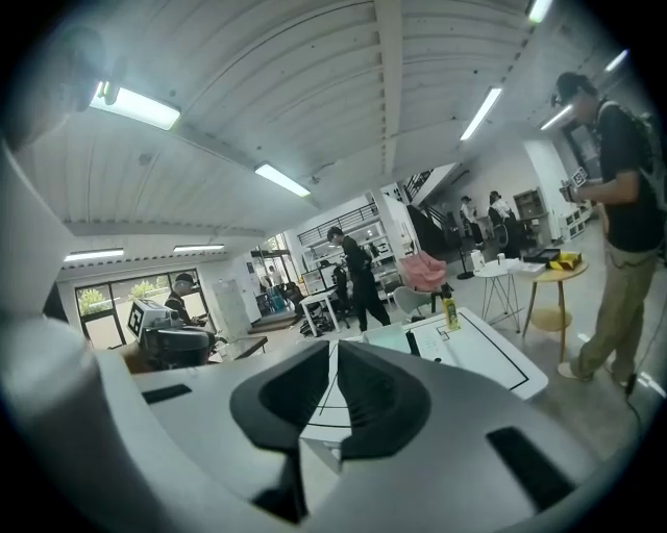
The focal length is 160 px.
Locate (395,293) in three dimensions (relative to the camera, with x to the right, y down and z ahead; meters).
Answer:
(0.586, 0.268, 1.400)

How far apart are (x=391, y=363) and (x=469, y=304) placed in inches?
102.66

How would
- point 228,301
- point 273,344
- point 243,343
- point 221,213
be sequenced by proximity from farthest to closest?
point 228,301
point 273,344
point 221,213
point 243,343

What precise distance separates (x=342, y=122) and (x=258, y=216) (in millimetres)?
2672

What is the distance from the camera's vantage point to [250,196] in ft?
8.256

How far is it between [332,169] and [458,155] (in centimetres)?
325.2

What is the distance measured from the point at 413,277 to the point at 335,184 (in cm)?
256.0

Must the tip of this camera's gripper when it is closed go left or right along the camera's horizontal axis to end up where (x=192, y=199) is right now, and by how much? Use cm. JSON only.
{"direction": "left", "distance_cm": 216.2}

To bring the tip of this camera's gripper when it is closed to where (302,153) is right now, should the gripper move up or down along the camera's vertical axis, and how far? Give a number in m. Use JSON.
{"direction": "up", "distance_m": 1.677}

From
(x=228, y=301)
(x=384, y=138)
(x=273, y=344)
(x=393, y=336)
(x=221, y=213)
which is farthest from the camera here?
(x=228, y=301)

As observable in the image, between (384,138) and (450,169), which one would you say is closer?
(384,138)

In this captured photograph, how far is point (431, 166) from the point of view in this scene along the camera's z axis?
3.066 m

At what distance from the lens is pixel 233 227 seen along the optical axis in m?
3.416

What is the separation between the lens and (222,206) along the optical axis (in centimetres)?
242.8

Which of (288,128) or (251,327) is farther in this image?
(251,327)

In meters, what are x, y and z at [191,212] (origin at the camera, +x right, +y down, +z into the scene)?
(-2.464, -0.901, 2.112)

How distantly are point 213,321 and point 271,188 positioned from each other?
14.126 ft

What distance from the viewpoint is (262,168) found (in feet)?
5.020

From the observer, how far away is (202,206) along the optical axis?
214.2cm

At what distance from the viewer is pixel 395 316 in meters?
2.501

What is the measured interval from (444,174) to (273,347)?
254.80 inches

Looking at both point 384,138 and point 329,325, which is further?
point 329,325

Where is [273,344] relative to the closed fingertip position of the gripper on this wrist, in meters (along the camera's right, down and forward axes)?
(-1.297, 1.701, 3.016)

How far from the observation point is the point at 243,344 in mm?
1775

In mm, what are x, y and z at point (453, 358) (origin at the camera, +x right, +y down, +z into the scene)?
(427, 333, 424)

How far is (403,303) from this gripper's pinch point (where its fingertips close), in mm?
1455

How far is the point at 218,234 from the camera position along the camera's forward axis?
3.082 m
